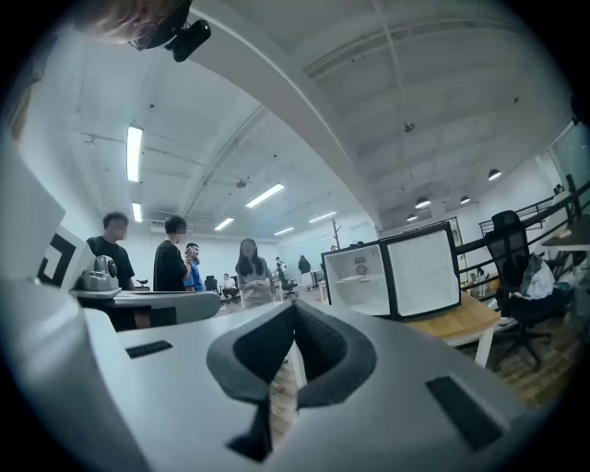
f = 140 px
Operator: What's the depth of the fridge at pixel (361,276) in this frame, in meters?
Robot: 0.92m
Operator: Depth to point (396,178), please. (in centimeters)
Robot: 385cm
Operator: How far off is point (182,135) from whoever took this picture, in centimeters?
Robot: 160cm
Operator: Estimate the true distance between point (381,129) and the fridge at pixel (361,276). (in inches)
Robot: 127in
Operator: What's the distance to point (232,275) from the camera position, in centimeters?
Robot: 548cm
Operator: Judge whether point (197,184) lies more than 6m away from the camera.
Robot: nope
